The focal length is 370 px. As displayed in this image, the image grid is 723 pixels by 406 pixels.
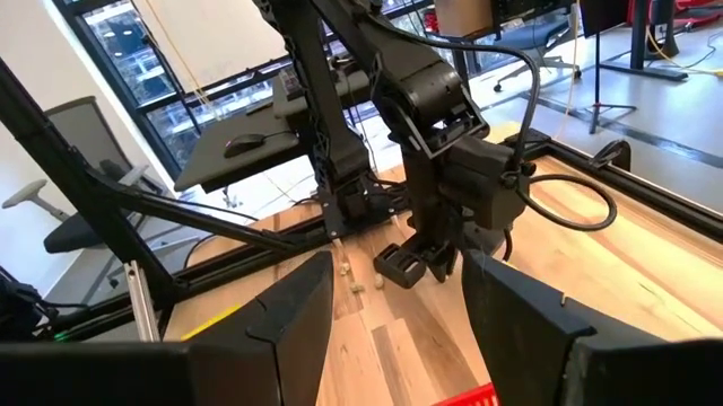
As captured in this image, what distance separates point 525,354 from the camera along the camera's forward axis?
71mm

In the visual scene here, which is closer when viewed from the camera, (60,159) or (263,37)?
(60,159)

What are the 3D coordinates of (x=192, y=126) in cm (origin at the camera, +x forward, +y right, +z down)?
(330.9, -159.9, -69.0)

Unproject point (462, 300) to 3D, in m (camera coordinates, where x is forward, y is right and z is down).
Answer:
(0.454, 0.117, 0.122)

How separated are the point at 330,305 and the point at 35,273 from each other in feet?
10.958

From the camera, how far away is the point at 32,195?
6.625ft

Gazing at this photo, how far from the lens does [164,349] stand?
0.035 metres

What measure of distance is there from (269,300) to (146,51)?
363.3cm

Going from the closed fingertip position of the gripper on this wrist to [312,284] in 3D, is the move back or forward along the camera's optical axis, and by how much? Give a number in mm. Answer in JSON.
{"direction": "back", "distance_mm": 29}

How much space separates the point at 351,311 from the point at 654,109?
2.725 m

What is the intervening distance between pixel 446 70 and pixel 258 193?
8.839ft

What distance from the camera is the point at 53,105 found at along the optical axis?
264.3 cm

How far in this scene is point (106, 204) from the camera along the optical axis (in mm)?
531

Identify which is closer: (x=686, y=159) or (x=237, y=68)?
(x=686, y=159)

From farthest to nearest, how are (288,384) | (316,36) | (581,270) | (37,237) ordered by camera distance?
(37,237) > (316,36) > (581,270) > (288,384)

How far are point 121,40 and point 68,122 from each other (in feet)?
4.332

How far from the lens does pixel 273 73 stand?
2.904 meters

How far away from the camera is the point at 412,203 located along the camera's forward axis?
406mm

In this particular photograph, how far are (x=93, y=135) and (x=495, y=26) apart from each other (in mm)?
2340

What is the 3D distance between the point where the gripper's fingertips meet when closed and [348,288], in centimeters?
44.0

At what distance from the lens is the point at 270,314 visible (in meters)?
0.066

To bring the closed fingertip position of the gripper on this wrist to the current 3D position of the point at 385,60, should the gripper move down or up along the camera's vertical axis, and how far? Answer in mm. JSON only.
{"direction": "up", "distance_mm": 149}

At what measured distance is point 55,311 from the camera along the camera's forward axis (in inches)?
26.38

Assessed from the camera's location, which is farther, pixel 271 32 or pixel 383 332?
pixel 271 32

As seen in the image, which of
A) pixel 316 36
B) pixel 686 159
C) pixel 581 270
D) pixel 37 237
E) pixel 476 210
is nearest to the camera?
pixel 476 210

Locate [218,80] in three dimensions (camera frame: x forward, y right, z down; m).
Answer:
(2.824, -1.164, -0.949)

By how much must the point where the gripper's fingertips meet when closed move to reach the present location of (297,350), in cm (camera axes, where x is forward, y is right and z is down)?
(-4.0, -2.4, 1.0)
